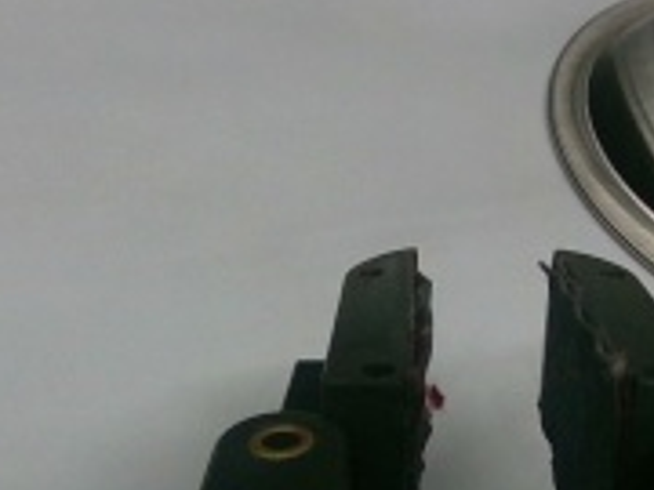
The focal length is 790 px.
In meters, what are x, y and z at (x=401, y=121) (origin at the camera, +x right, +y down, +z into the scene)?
(0.018, -0.028, 0.183)

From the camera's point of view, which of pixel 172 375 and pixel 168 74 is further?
pixel 168 74

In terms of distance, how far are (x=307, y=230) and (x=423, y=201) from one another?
2.5cm

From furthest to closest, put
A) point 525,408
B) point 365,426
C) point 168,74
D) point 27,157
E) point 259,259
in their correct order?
point 168,74, point 27,157, point 259,259, point 525,408, point 365,426

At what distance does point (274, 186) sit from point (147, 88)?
0.05 metres

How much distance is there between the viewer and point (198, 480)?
4.85 inches

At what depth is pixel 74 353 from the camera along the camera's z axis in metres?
0.14

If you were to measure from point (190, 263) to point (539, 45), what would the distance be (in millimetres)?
112

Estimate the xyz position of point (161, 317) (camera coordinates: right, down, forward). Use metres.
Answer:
(-0.029, 0.013, 0.145)

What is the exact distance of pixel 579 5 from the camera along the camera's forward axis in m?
0.22

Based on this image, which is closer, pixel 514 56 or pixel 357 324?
pixel 357 324

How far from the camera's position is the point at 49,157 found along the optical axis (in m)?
0.18

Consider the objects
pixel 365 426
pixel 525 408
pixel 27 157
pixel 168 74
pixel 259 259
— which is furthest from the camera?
pixel 168 74

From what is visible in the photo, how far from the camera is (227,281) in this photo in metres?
0.15

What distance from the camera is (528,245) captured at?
0.510 ft

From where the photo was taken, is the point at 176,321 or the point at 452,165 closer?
the point at 176,321

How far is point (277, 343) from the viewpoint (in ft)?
0.46

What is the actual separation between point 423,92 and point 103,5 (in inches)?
3.57

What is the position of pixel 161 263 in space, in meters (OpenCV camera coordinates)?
(-0.031, 0.004, 0.154)

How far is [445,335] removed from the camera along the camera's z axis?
14.0 centimetres

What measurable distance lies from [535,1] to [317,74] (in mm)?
70

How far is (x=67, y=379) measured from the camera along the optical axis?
136 mm

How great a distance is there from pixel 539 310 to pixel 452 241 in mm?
23
